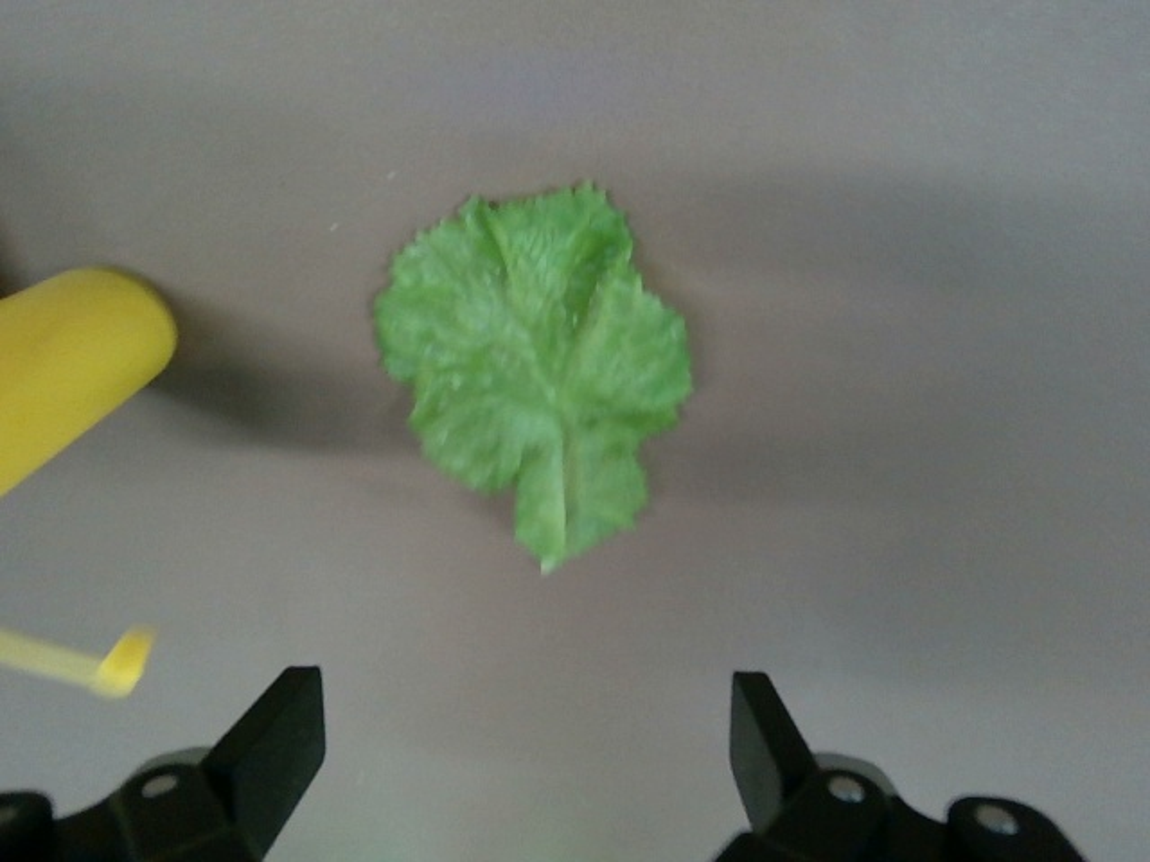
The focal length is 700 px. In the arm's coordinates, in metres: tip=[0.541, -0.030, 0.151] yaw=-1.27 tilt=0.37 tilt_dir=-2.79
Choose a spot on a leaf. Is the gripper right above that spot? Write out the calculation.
Leaf: pixel (530, 387)
Where the gripper would land: (542, 436)
Gap right in the picture: about -0.004 m
Gap up in the picture: about 0.020 m
Picture right, in the arm's axes = (cos(yaw), sin(yaw)) = (cos(-1.27), sin(-1.27)) = (0.296, -0.955)
Picture up, in the arm's axes = (-sin(yaw), cos(yaw)) = (0.955, 0.296)
Move = gap right * picture right + gap up * picture up = -0.004 * (0.296, -0.955) + 0.020 * (0.955, 0.296) = (0.018, 0.010) m
Goal = tip + move = (0.541, -0.030) + (0.018, 0.010) = (0.559, -0.020) m
Length of the move = sqrt(0.018^2 + 0.010^2) = 0.021 m
Lined up (within 0.02 m)? 0.021 >= 0.02, so no
